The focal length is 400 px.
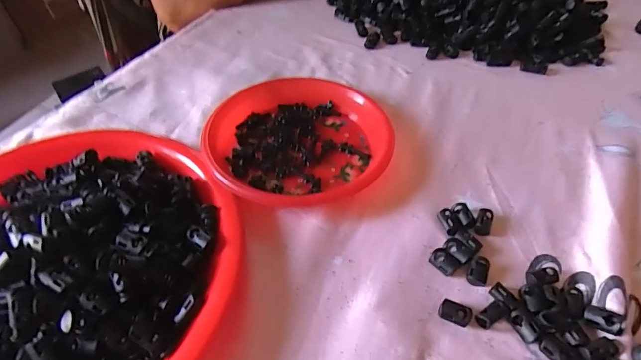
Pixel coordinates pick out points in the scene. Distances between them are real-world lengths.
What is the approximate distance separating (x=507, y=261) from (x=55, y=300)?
11.87 inches

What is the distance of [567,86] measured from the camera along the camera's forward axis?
417 mm

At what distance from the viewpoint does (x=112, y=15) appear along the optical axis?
0.727 metres

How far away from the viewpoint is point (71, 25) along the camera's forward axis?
4.505ft

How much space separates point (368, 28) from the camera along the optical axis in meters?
0.493

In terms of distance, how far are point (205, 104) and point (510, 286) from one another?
0.318m

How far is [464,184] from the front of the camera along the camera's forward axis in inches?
13.34

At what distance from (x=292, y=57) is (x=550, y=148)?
287 mm

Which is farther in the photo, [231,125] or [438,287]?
[231,125]

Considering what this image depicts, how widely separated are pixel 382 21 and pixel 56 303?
1.456 ft

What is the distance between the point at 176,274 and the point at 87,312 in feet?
0.175

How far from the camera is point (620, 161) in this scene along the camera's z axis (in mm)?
343

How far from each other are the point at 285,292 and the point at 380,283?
6.7cm

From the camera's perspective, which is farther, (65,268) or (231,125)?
(231,125)

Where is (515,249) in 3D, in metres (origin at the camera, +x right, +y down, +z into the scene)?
(0.147, 0.053, 0.298)

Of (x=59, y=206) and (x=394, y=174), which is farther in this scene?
(x=394, y=174)

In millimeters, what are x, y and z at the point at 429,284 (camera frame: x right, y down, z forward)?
(77, 74, 280)

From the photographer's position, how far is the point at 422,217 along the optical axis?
12.42 inches

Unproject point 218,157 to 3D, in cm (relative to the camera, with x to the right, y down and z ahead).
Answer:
(-8.9, -2.0, 34.5)

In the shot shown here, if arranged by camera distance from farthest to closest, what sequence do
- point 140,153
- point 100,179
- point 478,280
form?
point 140,153 → point 100,179 → point 478,280

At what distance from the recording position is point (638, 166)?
1.123ft

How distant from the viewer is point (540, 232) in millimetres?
307

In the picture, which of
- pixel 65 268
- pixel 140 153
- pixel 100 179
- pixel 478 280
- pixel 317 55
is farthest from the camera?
pixel 317 55
